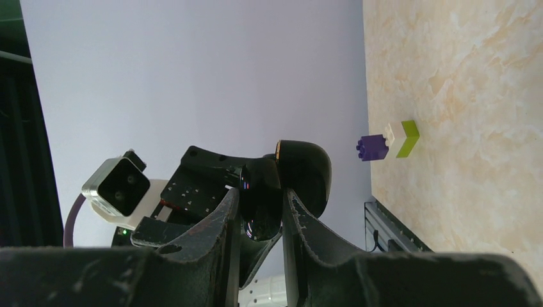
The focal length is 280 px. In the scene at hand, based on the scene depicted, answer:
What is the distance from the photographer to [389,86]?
53.1cm

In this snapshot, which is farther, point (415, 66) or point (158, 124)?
point (158, 124)

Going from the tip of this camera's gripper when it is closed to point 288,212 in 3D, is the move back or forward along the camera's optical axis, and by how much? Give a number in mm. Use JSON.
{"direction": "back", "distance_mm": 36}

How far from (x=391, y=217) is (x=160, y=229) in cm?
53.4

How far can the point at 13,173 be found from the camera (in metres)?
1.77

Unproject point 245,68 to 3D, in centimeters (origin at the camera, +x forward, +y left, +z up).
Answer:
(74.7, 7.0, 23.6)

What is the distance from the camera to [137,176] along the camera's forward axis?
0.26 metres

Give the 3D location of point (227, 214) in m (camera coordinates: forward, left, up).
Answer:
(0.102, 0.016, -0.022)

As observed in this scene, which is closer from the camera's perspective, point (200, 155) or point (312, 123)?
point (200, 155)

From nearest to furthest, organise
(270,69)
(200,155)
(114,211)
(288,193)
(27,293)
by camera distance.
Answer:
(27,293)
(288,193)
(114,211)
(200,155)
(270,69)

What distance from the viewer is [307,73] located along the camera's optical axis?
2.427 feet

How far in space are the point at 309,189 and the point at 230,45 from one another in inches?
26.82

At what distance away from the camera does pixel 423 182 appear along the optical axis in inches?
16.63

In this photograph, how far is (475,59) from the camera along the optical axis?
283mm

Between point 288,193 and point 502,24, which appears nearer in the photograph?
point 288,193

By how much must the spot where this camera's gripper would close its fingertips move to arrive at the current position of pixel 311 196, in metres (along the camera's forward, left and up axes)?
(0.005, -0.026, -0.002)

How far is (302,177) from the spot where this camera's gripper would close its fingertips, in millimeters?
22

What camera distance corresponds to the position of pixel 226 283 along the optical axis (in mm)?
84

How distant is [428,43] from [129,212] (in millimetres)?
417

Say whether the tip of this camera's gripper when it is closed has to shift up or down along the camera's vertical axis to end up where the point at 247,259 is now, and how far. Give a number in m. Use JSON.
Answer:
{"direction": "down", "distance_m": 0.059}

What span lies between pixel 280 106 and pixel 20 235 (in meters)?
2.06

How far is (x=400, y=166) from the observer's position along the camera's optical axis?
1.671 ft

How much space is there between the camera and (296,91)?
2.455 ft

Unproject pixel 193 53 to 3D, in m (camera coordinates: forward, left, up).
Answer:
(0.750, 0.212, 0.277)

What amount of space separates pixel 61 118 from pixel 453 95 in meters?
0.96

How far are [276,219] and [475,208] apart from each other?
27.9 cm

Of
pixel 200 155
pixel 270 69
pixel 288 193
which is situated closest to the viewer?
pixel 288 193
